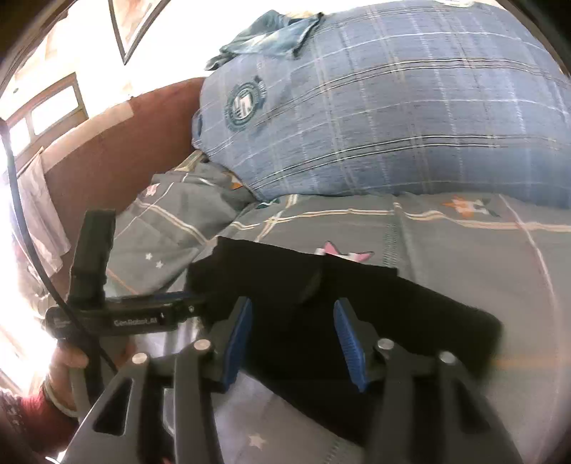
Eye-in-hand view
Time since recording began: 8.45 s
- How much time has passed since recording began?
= 8.45 seconds have passed since recording began.
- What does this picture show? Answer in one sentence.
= It shows a black gripper with blue-tipped fingers in front of a dark piece of fabric on a bed, with a blue plaid pillow behind.
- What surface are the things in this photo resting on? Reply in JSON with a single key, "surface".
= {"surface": "bed"}
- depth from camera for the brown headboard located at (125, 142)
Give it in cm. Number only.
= 51.1
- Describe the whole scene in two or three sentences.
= A dark, crumpled piece of cloth lies on a bed with a grey cover that has star patterns on it. Behind it is a large blue plaid pillow, and a brown headboard is visible to the left. Black gripper fingers with blue tips reach in from the bottom, and a hand holding a black device is at the left edge.
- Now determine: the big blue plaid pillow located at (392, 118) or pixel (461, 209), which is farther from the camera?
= big blue plaid pillow located at (392, 118)
